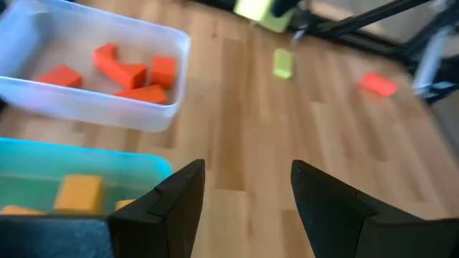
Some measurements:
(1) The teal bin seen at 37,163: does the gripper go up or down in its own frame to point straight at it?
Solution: down
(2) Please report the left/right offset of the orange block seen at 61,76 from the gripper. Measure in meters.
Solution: left by 0.208 meters
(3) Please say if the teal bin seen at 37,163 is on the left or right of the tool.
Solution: left
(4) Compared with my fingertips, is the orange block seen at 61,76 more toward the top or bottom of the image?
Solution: top
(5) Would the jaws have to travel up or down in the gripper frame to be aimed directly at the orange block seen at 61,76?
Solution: up
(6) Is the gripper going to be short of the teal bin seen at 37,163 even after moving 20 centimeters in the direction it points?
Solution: no
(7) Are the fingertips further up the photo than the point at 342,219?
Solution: yes
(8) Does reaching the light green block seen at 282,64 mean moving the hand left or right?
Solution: right
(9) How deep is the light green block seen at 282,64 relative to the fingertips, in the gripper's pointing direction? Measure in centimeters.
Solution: 34.6 centimeters
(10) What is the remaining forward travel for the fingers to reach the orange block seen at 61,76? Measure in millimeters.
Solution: 175 millimeters
